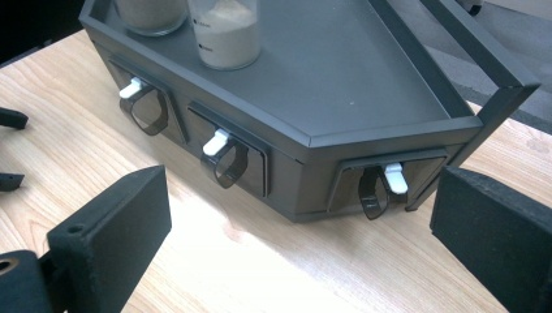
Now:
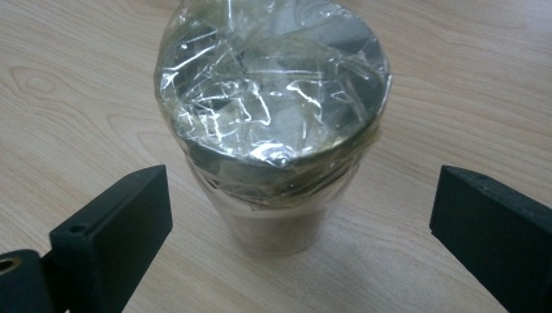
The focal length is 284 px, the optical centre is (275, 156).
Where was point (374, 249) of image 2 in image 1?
out of view
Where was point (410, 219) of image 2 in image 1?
out of view
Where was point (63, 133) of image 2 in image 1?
out of view
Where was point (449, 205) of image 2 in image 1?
on the gripper
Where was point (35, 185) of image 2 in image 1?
out of view
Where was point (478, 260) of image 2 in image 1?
on the gripper
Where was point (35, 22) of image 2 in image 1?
hidden
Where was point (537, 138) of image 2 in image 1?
out of view
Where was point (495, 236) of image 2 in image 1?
on the gripper
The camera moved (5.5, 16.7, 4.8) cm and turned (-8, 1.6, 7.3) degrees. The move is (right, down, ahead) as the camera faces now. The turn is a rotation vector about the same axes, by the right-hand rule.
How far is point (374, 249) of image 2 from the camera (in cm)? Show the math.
Match in image 1: out of view, so can't triangulate
Depth by eye ≈ 13.7 cm
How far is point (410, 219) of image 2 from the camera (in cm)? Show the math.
Match in image 1: out of view, so can't triangulate
Depth by eye ≈ 14.3 cm
